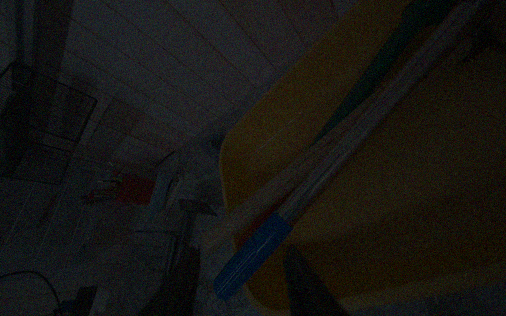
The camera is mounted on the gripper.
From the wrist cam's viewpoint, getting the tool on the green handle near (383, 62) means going up.
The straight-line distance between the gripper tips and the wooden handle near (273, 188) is 0.110 meters.
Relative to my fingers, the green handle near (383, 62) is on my right.
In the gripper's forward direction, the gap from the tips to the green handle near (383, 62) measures 0.167 meters.
